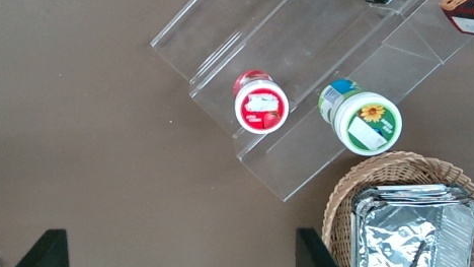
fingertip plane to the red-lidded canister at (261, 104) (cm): 24.5
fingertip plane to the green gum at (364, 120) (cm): 18.4
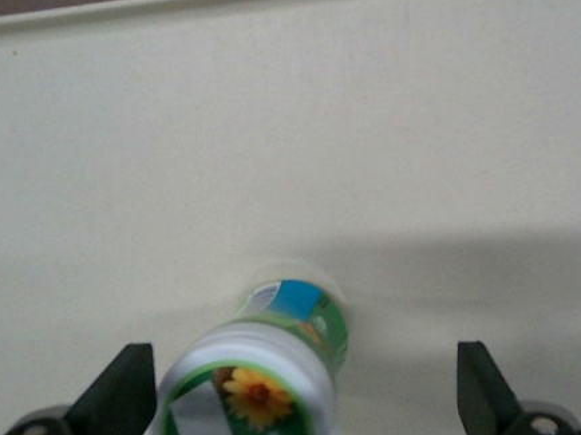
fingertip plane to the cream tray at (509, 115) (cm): 7.4
